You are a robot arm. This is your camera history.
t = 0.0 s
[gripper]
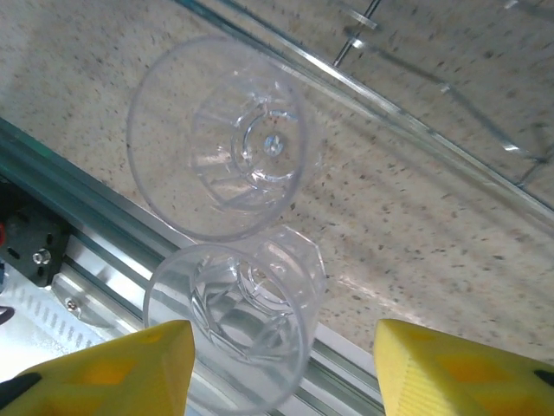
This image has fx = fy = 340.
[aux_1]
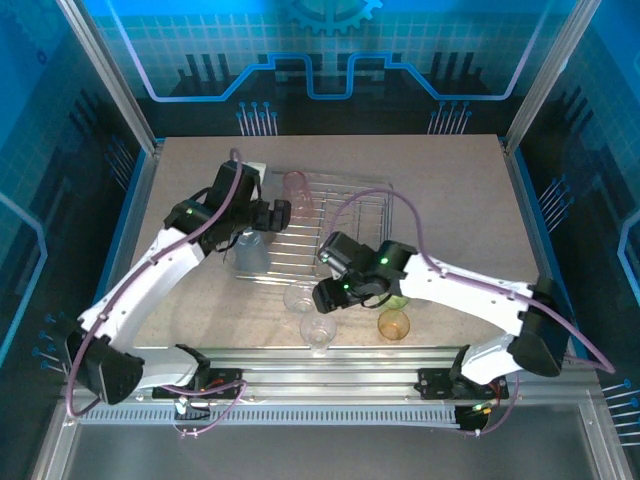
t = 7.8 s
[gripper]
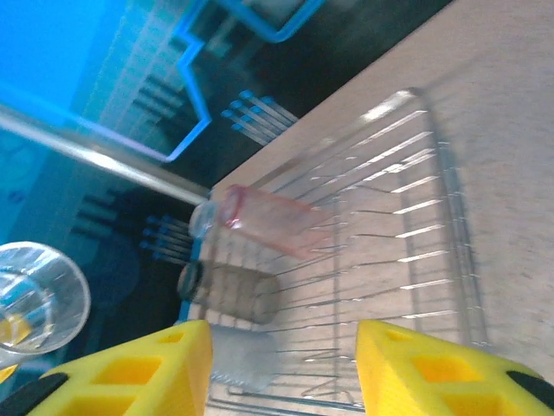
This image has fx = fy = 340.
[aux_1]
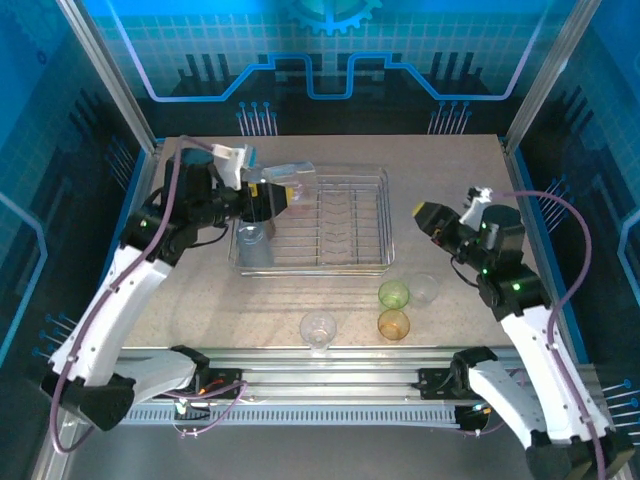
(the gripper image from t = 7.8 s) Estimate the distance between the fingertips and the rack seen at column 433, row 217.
Close to 35.1 cm.
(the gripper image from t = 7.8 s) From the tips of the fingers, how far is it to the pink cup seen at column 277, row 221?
I'd put it at 37.5 cm.
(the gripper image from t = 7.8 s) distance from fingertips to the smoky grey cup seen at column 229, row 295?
40.7 cm, roughly.
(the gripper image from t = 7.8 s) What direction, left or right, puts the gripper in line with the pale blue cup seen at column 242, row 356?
Pretty sure it's left.
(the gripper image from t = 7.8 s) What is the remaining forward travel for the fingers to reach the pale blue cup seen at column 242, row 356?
That'd be 25.4 cm.
